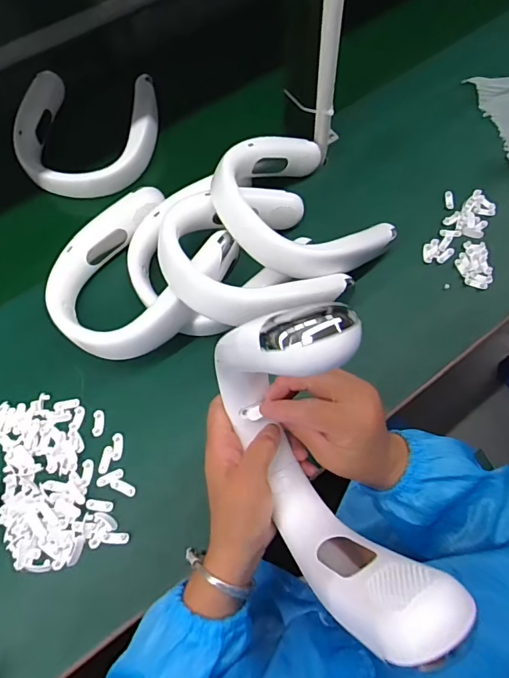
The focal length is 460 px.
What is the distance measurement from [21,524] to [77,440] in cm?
9.5

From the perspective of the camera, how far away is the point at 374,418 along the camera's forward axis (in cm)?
35.5

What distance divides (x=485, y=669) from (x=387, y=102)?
71.0 centimetres

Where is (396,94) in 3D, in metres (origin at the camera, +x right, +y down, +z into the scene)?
(0.223, -0.386, 0.699)

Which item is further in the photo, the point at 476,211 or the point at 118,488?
the point at 476,211

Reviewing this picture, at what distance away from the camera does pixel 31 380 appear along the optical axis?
1.868 feet

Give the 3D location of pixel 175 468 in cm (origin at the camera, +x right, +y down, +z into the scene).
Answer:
(-8.4, 13.9, 51.6)

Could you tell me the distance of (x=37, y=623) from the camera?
479 mm

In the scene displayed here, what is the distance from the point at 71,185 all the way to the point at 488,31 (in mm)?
703

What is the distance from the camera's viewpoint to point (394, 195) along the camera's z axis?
665 millimetres

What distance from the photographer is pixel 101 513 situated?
0.503 metres

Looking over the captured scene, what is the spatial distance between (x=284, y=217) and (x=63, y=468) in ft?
1.299

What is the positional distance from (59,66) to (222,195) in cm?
176.0

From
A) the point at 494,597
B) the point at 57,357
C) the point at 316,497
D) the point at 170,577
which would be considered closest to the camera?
the point at 494,597

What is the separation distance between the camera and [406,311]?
0.594 m

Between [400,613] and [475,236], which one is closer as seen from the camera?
[400,613]

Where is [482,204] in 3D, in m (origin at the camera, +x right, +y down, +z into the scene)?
(0.330, -0.195, 0.644)

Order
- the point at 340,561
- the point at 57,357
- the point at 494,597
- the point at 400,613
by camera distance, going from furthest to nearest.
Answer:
the point at 57,357 → the point at 340,561 → the point at 494,597 → the point at 400,613

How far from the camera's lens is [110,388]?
22.13 inches

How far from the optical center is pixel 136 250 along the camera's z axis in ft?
1.941

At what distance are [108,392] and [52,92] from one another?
1.629 feet

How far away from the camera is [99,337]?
524mm

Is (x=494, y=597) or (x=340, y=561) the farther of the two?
(x=340, y=561)
